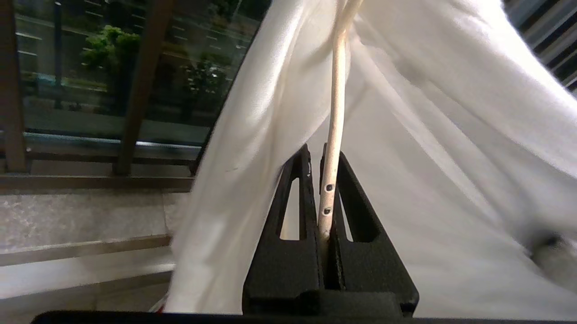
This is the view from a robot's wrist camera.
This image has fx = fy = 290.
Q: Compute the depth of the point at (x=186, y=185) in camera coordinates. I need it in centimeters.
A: Somewhere near 57.4 cm.
